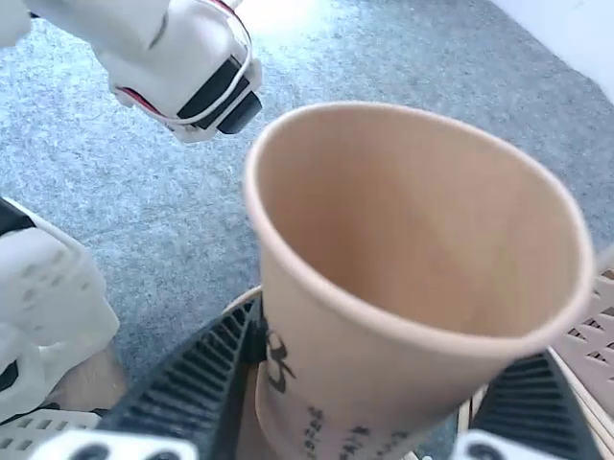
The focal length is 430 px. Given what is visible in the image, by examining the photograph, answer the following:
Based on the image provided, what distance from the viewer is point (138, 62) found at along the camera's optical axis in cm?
17.6

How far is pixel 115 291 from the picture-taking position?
262 mm

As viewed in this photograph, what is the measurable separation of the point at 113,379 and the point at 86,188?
135 millimetres

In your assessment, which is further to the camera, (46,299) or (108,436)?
(46,299)

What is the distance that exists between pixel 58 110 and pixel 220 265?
0.186 m

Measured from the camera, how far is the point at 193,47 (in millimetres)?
177

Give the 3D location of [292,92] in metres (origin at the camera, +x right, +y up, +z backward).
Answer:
(-0.021, 0.120, -0.375)

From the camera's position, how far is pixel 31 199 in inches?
11.37

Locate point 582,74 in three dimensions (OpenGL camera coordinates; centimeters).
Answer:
(27.7, 16.3, -45.0)

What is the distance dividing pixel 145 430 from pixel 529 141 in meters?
0.386

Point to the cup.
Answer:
(422, 249)

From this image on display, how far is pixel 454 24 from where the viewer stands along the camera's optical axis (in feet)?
1.520

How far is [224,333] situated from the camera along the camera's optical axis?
0.107 m

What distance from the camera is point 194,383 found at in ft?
0.298

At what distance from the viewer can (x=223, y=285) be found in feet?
0.895

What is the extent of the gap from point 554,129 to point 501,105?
0.051m

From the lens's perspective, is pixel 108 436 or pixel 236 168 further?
pixel 236 168

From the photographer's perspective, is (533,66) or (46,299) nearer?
(46,299)
